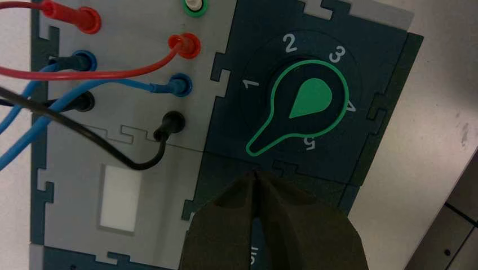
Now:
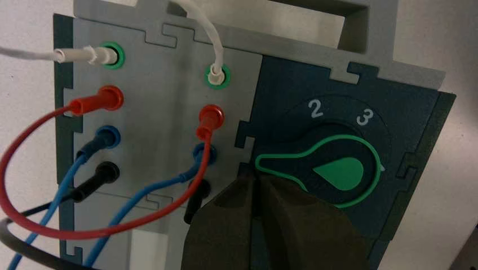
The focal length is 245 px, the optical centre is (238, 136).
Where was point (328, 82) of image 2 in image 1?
[302, 17]
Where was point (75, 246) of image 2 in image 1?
[47, 181]
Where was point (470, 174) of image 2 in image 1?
[443, 145]
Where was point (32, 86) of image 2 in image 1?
[13, 32]
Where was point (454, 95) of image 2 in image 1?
[422, 37]
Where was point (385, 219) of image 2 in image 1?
[356, 163]
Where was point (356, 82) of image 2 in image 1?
[329, 18]
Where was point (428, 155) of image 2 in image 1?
[396, 97]
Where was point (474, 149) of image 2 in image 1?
[447, 119]
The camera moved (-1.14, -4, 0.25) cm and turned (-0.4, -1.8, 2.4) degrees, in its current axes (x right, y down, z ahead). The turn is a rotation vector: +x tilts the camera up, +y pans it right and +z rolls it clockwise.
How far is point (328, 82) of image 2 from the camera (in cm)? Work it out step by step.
Same point in image 1: (302, 17)
Lens distortion: small
With the camera's turn undone = (302, 17) rotated by (0.4, 1.8, -2.4) degrees = (305, 11)
Disparity in y = 11 − 82 = -71 px
Pixels from centre = 11 − 136 = -125 px
Depth = (focal length × move down − pixels from centre × move ahead) / disparity = (245 × (-4) − (-125) × 0.25) / (-71) = (-980 − (-31.25)) / (-71) = -948.75 / (-71) = 13.4 cm
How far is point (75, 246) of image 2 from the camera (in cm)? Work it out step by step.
Same point in image 1: (47, 181)
Lens distortion: small
With the camera's turn undone = (47, 181) rotated by (0.4, 1.8, -2.4) degrees = (61, 186)
Disparity in y = 186 − 246 = -60 px
Pixels from centre = 186 − 136 = 50 px
Depth = (focal length × move down − pixels from centre × move ahead) / disparity = (245 × (-4) − 50 × 0.25) / (-60) = (-980 − 12.5) / (-60) = -992.5 / (-60) = 16.5 cm
